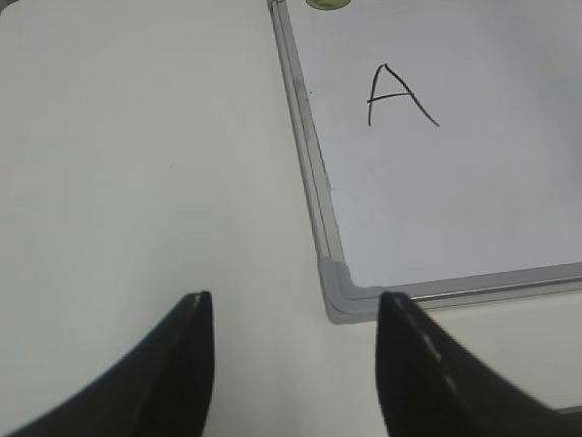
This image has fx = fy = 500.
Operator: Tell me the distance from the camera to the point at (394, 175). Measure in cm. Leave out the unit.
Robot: 41.7
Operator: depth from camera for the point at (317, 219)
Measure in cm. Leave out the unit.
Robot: 39.4
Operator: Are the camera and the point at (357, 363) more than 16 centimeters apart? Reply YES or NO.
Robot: YES
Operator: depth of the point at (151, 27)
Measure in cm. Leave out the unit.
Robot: 56.6
